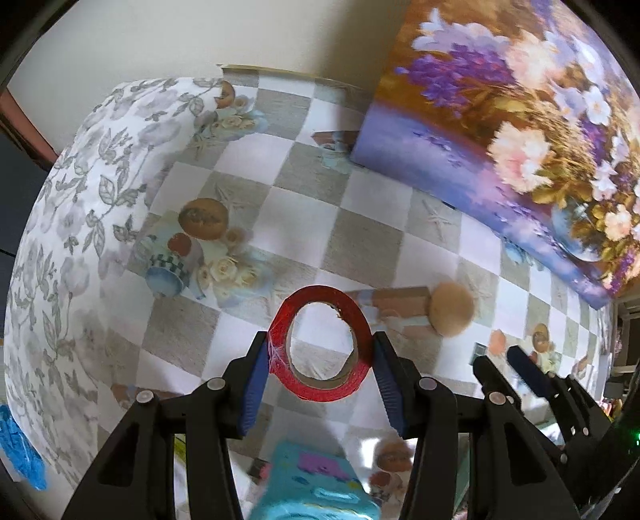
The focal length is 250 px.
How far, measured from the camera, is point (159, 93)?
9.11 inches

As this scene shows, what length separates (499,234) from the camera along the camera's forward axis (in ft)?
0.787

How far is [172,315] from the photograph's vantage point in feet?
0.613

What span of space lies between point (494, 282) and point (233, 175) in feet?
0.990

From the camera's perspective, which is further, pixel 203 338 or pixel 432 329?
pixel 432 329

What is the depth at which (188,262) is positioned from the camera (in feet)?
0.646

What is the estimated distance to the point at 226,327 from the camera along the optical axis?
0.628 feet

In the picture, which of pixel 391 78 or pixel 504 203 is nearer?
pixel 391 78

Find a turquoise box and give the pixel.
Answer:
[315, 492]

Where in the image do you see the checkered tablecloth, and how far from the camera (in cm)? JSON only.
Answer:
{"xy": [360, 224], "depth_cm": 22.1}

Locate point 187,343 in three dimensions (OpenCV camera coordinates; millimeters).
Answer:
(-114, 59, 184)

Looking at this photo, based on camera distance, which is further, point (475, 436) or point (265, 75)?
point (265, 75)

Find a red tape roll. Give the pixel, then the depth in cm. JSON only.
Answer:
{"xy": [320, 348], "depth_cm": 19.7}

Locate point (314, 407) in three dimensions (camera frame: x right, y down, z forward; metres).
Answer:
(-0.004, 0.113, 0.187)

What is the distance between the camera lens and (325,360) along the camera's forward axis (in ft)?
0.642

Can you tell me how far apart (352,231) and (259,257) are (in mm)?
86

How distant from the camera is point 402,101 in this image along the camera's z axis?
15.9cm

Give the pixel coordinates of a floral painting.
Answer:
[520, 132]

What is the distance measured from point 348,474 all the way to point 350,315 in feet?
0.448

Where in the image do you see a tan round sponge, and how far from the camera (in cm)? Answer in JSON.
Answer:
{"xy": [452, 314], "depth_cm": 21.4}

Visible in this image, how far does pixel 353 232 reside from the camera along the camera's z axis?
219mm

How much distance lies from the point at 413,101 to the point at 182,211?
0.756 feet
